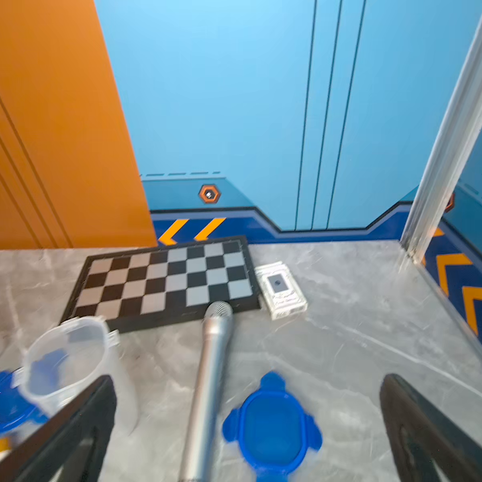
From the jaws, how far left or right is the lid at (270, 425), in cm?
Close to 2.6 cm right.
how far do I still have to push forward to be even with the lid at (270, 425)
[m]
That'd be 0.132 m.
